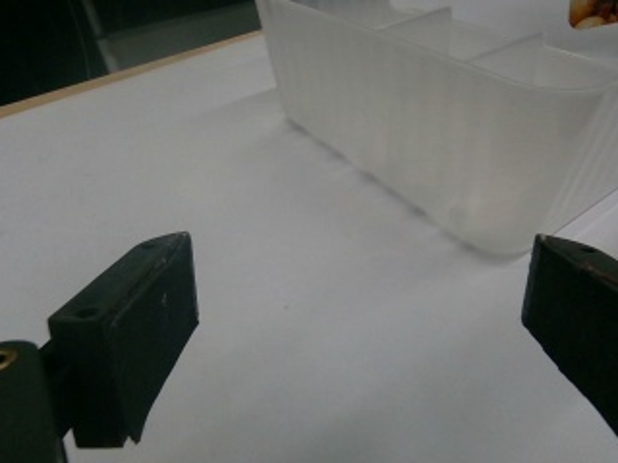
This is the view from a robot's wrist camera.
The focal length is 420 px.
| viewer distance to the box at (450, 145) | 0.190 metres |
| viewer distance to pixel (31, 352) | 0.065 metres |
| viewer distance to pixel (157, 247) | 0.091 metres |
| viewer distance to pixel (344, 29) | 0.214 metres |
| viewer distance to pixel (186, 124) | 0.342 metres |
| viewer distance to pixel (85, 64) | 1.541 metres |
